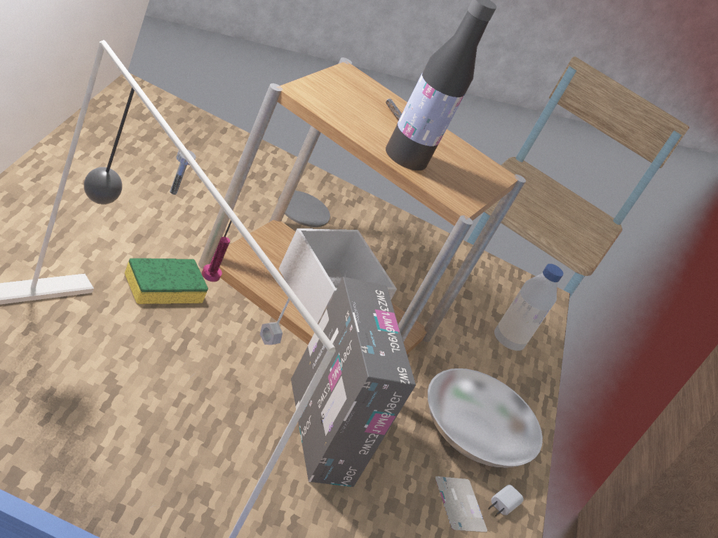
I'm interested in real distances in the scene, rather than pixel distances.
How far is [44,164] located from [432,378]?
2.206 feet

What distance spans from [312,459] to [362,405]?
12.8cm

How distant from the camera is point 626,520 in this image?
256.8cm

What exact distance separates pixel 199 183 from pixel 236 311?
30.4cm

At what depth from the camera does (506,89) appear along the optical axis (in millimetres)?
4911

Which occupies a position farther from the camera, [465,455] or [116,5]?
[116,5]

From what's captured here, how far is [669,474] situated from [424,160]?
1.456 metres

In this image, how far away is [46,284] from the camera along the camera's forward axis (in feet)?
4.444

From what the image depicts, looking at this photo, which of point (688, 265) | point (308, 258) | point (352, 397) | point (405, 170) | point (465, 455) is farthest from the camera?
point (688, 265)

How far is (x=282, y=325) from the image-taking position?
1.501m

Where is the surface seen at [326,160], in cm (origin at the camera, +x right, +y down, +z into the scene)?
(-12.2, -40.7, 386.1)

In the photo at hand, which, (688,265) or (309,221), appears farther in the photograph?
(688,265)

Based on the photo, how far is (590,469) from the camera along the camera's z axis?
10.102 ft

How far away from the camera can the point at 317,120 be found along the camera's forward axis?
4.416 ft

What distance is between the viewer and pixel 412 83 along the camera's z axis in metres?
4.707

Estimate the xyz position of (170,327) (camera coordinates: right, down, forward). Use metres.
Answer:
(-0.257, 0.080, 1.404)

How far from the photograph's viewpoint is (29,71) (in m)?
1.429
